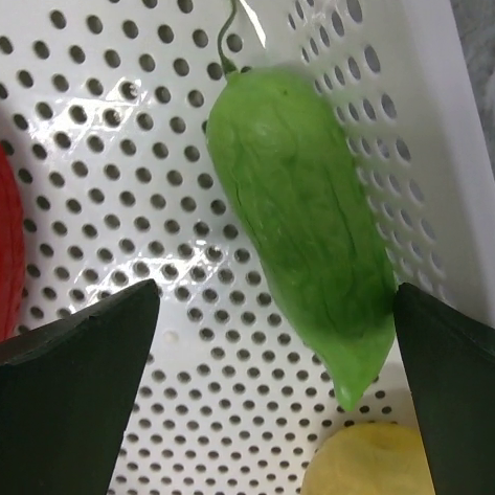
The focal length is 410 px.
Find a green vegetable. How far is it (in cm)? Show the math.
Pixel: (283, 159)
Edge pixels: (242, 222), (354, 170)
Span in pixels = √((354 − 242)² + (222 − 170)²) = 123 px
Real span ≈ 4.1 cm
Depth = focal length × real span ÷ span in pixels = 410 × 4.1 ÷ 123 = 13.7 cm
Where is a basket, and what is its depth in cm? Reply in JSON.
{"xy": [94, 86], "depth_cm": 15.0}
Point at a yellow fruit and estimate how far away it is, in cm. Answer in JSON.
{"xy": [368, 458], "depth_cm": 18.0}
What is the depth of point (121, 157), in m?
0.160
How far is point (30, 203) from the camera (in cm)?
16.4
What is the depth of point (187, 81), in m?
0.151
